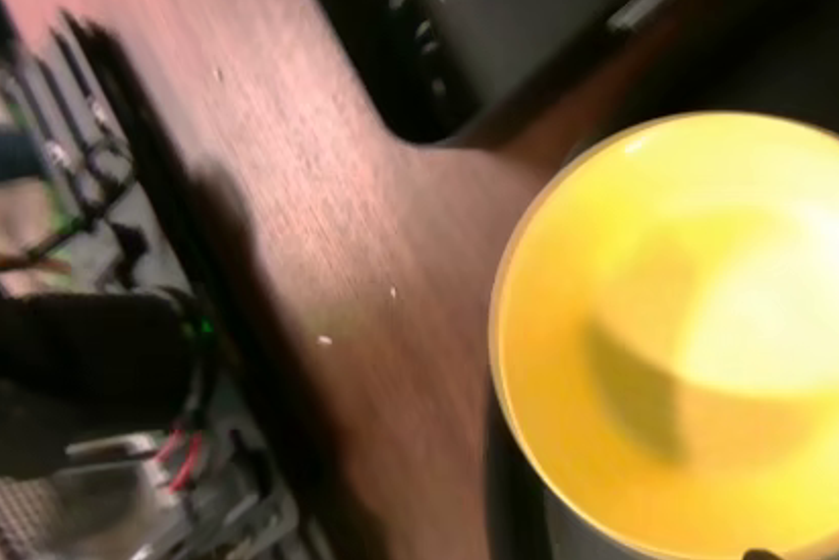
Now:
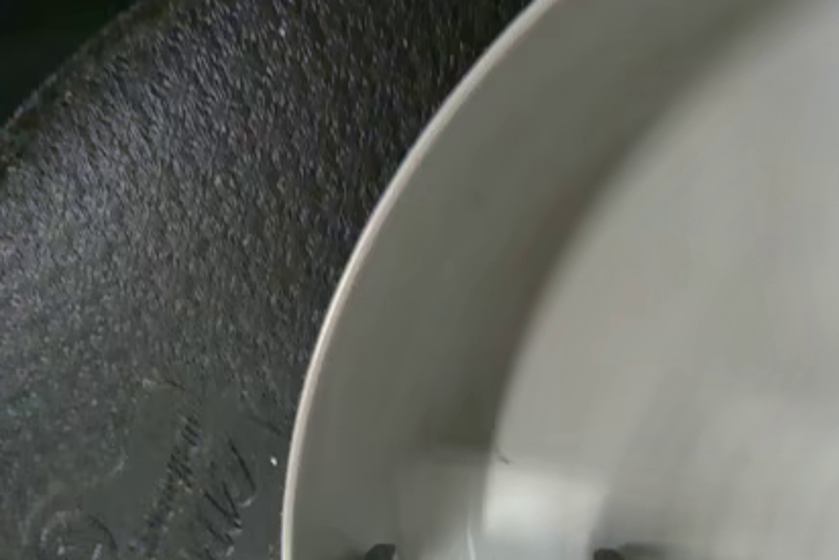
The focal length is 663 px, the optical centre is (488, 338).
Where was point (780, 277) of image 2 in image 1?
out of view
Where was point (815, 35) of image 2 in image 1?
out of view
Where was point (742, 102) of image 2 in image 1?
out of view
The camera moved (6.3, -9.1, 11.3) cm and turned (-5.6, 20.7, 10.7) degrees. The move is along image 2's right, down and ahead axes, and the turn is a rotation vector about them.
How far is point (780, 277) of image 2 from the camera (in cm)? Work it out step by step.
Same point in image 1: out of view, so can't triangulate
Depth by eye ≈ 8.9 cm
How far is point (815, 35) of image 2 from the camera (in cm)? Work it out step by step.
Same point in image 1: out of view, so can't triangulate
Depth by eye ≈ 8.1 cm
